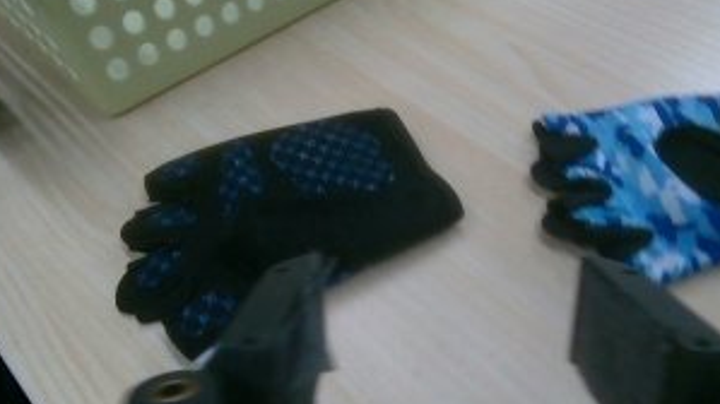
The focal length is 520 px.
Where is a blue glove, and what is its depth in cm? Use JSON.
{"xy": [699, 174], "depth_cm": 20.6}
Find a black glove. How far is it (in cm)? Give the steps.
Pixel: (278, 198)
Edge pixels: (117, 292), (413, 141)
Size in the image = sqrt((413 - 117)**2 + (292 - 141)**2) = 332 px
Real size ~ 12.7 cm
Depth = focal length * real size / size in the image = 520 * 12.7 / 332 = 19.9 cm
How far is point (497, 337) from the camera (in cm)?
18.0
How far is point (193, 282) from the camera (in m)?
0.182
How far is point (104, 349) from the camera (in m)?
0.179
